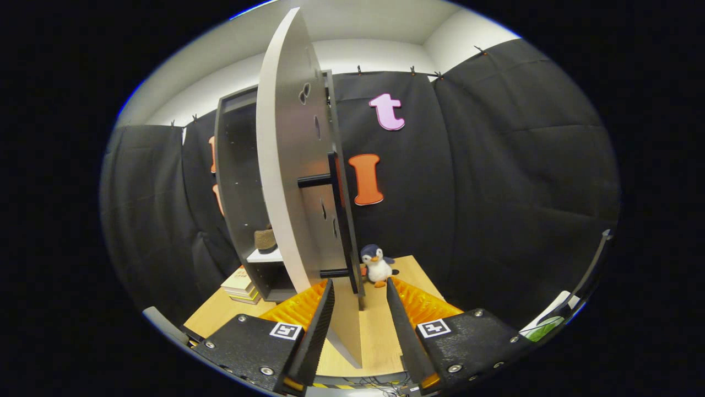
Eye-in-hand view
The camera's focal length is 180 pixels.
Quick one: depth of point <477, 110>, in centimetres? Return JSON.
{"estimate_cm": 64.6}

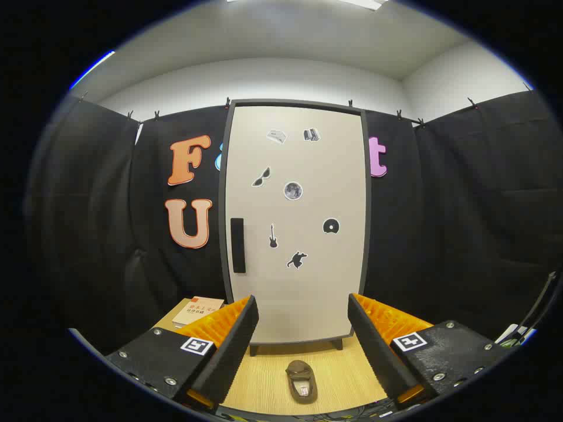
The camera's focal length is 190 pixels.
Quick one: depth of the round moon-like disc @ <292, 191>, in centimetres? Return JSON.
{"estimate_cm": 35.5}

